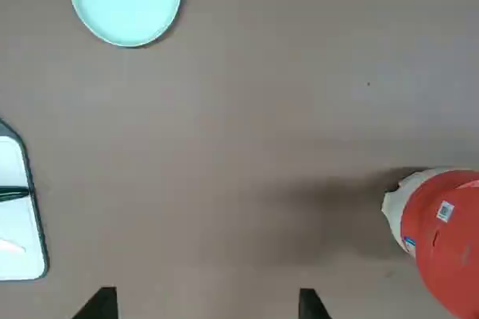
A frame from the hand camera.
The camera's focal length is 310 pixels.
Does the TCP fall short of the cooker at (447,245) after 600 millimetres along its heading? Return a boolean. False
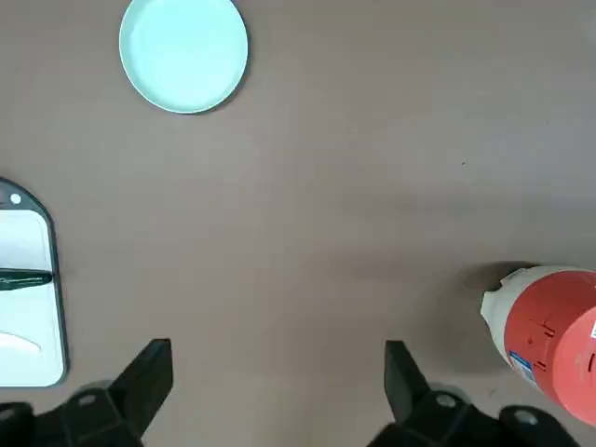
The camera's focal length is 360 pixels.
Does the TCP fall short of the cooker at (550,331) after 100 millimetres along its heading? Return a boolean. True
